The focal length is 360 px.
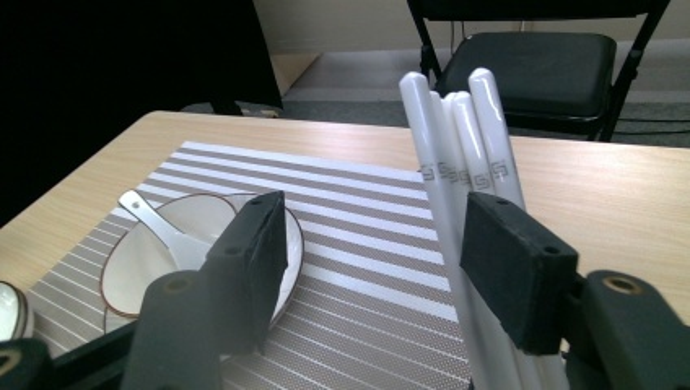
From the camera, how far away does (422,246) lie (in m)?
0.31

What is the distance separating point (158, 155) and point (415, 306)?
0.45m

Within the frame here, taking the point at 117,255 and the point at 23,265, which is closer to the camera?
the point at 117,255

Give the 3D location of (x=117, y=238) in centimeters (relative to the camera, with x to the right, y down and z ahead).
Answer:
(-26.8, 5.2, 41.6)

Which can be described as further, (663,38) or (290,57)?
(290,57)

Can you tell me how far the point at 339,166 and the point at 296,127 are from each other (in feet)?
0.39

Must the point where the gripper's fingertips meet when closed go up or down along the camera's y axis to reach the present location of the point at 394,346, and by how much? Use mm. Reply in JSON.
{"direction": "down", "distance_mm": 105}

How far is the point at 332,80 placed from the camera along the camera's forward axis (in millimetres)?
1979

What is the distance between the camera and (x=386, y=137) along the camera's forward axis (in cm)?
43.4

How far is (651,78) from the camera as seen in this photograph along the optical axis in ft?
4.31

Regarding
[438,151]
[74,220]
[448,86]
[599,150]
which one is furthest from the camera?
[448,86]

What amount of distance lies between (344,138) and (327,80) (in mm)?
1645

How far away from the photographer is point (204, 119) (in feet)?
1.90

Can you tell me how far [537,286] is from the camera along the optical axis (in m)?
0.07

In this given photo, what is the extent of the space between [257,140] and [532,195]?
0.35m

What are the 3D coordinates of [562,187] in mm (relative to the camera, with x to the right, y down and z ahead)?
(201, -6, 323)

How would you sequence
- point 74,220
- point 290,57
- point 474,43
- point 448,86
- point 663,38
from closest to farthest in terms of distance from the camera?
point 74,220, point 448,86, point 474,43, point 663,38, point 290,57

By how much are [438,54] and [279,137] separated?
5.494ft

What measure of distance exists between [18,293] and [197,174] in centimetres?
21.4

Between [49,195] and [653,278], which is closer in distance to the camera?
[653,278]

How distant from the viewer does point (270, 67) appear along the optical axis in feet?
4.72

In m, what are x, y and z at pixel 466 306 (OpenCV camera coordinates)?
(0.034, 0.031, 0.098)

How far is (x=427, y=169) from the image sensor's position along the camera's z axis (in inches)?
4.39

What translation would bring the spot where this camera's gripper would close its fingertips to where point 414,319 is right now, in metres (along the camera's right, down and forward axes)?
(0.044, 0.089, 0.156)

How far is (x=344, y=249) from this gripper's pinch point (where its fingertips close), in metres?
0.22

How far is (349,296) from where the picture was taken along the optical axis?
0.965 feet

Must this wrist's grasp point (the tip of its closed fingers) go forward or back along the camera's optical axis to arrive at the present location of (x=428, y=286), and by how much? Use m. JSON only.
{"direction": "forward", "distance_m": 0.172}
